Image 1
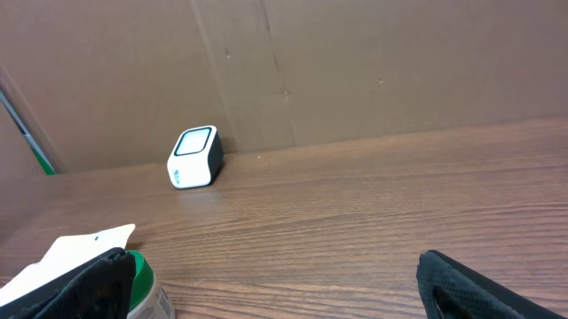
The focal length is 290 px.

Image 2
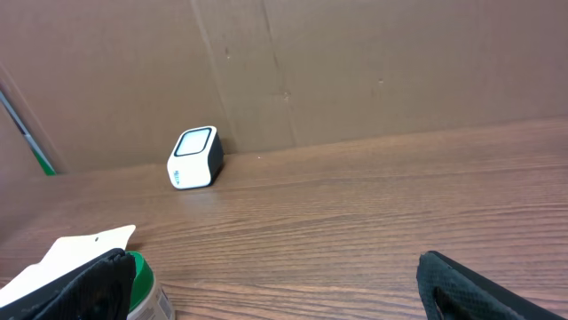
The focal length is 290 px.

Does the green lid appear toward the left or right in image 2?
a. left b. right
a. left
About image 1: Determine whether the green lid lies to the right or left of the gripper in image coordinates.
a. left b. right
a. left
